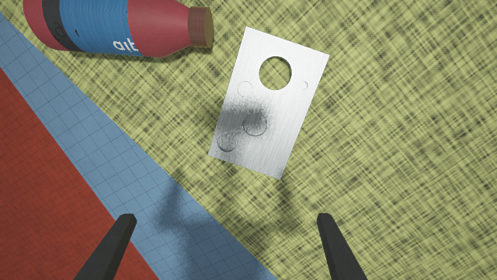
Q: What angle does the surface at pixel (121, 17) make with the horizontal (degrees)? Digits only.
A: 4
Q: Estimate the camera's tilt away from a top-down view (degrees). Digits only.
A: 14
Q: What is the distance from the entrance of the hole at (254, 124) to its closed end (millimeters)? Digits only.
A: 5
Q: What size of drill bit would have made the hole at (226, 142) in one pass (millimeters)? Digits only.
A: 19
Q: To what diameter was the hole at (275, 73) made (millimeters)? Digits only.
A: 30
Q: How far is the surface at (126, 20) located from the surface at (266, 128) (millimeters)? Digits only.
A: 140
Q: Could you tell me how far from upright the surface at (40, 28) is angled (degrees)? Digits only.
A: 62
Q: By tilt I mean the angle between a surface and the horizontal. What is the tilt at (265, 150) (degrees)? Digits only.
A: 0
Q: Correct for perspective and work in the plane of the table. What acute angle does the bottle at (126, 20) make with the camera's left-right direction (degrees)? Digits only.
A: 4
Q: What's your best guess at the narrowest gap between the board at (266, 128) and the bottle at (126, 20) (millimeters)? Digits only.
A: 24
